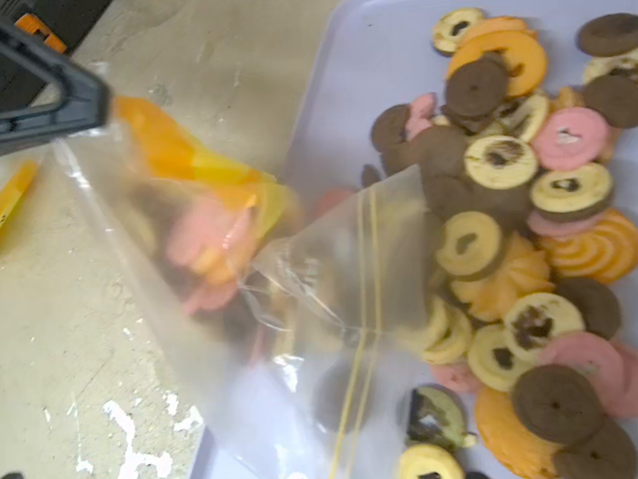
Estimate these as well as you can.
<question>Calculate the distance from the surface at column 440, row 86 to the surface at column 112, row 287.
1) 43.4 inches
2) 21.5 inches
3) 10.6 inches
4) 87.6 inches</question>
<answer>3)</answer>
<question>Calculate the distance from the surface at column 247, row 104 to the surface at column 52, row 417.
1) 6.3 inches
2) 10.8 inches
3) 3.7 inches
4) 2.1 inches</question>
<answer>2)</answer>
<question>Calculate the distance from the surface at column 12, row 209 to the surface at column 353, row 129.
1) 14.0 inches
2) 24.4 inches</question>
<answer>1)</answer>
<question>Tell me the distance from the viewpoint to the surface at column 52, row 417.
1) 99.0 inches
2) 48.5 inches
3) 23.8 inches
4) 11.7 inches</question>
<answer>4)</answer>
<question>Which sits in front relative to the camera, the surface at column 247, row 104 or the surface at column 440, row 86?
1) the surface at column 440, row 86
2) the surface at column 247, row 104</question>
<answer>1)</answer>
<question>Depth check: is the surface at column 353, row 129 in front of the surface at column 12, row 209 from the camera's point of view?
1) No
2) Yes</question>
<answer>2)</answer>
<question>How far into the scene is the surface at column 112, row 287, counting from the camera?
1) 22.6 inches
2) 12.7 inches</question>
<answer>2)</answer>
